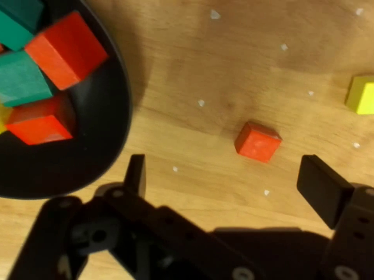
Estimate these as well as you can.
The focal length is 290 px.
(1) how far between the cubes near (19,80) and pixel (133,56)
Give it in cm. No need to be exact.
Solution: Around 9 cm.
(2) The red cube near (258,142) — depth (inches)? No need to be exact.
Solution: Approximately 10 in.
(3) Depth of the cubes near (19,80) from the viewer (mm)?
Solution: Somewhere near 203 mm.
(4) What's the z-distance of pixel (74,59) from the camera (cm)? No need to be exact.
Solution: Around 19 cm.
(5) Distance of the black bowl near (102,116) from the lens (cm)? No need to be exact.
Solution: Maybe 23 cm.
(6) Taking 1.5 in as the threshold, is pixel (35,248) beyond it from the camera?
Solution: Yes
